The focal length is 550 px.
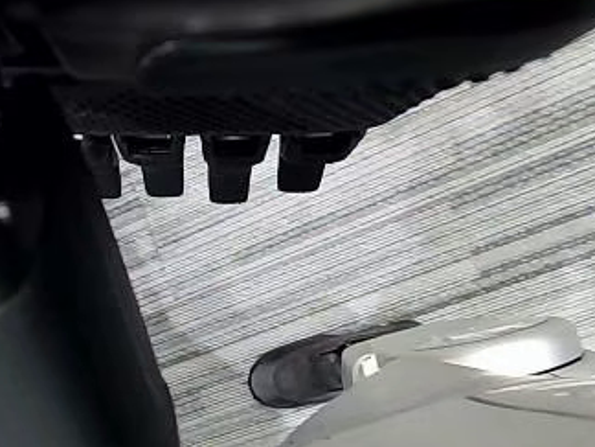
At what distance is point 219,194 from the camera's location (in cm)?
14.5

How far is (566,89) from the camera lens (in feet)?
2.116

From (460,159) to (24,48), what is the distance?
61.8 cm

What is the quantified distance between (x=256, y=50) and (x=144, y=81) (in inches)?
0.46

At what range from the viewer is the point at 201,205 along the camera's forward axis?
64.7cm

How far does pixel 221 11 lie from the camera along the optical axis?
0.051 m

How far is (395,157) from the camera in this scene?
0.641 meters

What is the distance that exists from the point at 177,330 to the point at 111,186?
20.39 inches

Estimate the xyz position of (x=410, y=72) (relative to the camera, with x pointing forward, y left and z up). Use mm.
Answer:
(63, -11, 15)

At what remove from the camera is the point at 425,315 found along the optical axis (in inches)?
24.16

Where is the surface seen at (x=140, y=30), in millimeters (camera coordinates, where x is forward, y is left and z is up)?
(52, 14, 17)

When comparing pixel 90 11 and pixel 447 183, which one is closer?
pixel 90 11

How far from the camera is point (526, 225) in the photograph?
0.625m

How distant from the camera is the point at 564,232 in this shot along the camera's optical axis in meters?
0.623

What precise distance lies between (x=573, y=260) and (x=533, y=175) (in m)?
0.094

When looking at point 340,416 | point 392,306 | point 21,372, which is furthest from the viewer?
point 392,306

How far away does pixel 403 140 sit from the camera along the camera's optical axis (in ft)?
2.108

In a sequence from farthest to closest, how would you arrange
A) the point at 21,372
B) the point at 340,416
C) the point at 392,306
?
the point at 392,306
the point at 340,416
the point at 21,372

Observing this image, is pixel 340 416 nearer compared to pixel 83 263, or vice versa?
pixel 83 263

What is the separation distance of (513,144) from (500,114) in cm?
3.3

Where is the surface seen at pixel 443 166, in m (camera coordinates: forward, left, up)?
(0.636, -0.148, 0.056)
